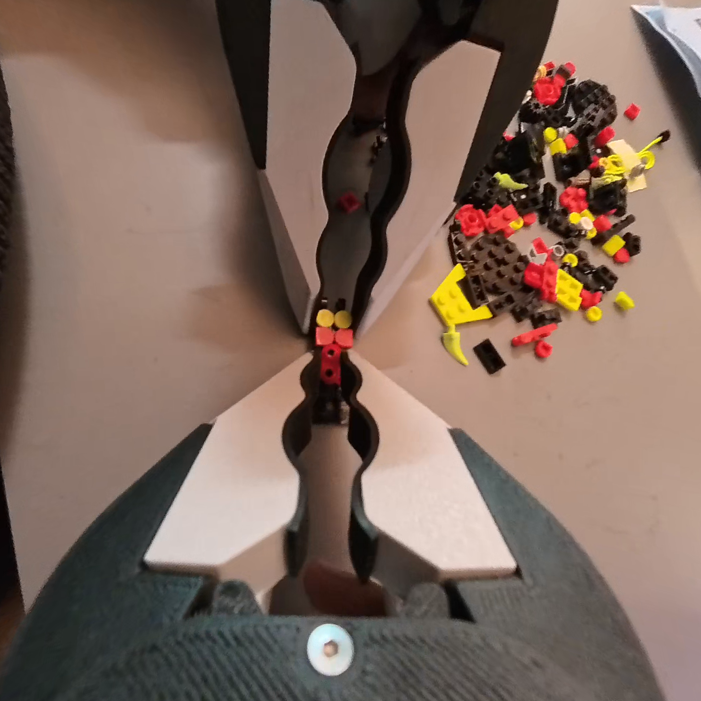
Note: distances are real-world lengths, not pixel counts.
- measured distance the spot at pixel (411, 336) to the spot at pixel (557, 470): 10cm
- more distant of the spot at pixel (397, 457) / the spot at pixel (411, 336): The spot at pixel (411, 336)
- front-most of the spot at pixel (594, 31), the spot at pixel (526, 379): The spot at pixel (526, 379)
